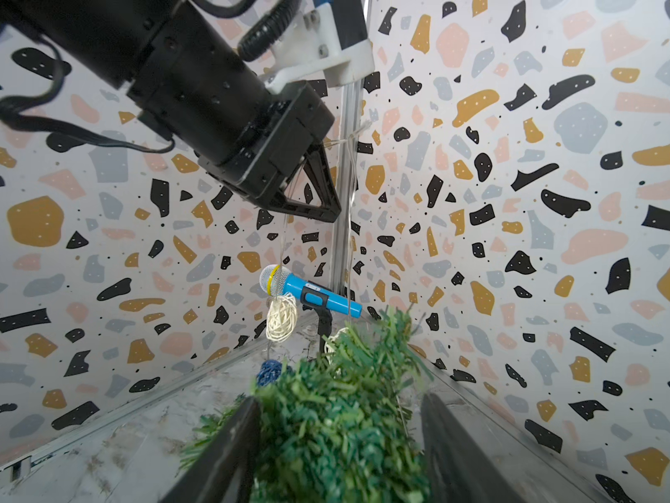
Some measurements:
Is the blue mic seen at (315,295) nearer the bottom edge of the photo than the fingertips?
No.
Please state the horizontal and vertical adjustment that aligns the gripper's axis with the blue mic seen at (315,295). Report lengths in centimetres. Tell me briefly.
Move 4.4 cm left and 17.5 cm down.
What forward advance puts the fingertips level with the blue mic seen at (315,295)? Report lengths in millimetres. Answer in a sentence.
The forward distance from the fingertips along the gripper's axis to the blue mic seen at (315,295) is 311 mm.
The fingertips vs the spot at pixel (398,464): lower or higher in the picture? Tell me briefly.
The fingertips are higher in the picture.
